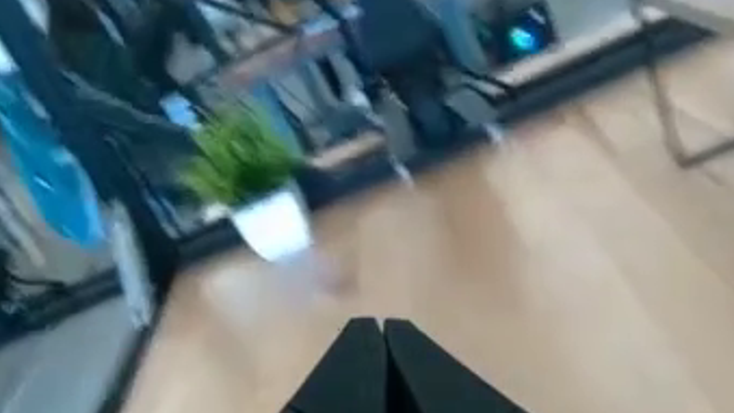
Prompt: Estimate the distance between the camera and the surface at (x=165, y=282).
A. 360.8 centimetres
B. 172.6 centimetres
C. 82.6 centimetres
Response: C

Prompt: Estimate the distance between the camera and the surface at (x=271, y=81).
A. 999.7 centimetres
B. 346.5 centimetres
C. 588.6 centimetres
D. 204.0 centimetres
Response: D

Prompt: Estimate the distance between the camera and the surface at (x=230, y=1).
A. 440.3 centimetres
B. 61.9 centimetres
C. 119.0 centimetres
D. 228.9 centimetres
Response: D

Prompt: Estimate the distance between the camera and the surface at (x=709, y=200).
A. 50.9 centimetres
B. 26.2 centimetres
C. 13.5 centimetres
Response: A

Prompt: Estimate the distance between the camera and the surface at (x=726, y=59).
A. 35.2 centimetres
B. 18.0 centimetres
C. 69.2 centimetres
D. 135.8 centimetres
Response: C

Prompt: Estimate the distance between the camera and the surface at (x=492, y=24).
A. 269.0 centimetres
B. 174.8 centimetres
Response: A

